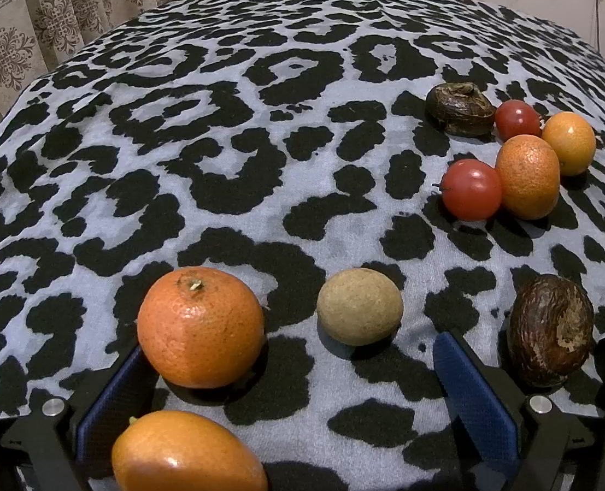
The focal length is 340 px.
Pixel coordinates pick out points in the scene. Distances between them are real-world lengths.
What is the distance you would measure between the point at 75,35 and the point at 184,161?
0.569 m

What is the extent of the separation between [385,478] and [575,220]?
155mm

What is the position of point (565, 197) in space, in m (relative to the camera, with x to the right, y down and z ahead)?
(0.147, -0.026, 0.145)

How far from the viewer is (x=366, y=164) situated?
15.9 cm

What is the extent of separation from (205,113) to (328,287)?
142mm

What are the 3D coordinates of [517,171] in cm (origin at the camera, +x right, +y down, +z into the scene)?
(9.2, -3.1, 12.0)

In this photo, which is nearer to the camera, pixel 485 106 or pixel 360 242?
pixel 360 242

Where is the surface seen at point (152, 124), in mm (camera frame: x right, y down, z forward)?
(-93, -75, 185)

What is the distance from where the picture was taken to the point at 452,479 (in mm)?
78

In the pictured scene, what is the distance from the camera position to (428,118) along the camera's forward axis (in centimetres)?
18.0

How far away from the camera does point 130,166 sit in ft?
0.542

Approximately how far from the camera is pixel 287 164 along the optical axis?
0.522ft

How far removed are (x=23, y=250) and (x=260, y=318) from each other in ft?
0.460

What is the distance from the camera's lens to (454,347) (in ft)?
0.303

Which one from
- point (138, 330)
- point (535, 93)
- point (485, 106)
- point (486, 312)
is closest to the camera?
point (138, 330)

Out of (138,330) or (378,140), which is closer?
(138,330)

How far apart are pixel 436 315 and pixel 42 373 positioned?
0.155m

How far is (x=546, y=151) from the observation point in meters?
0.117

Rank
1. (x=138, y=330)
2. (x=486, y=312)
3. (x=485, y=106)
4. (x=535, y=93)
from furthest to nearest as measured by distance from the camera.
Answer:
(x=535, y=93) > (x=485, y=106) > (x=486, y=312) > (x=138, y=330)

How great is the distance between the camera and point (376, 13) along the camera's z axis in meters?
0.285

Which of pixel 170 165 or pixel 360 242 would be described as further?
pixel 170 165

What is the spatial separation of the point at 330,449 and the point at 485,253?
3.87 inches

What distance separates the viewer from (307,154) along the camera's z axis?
0.163 m
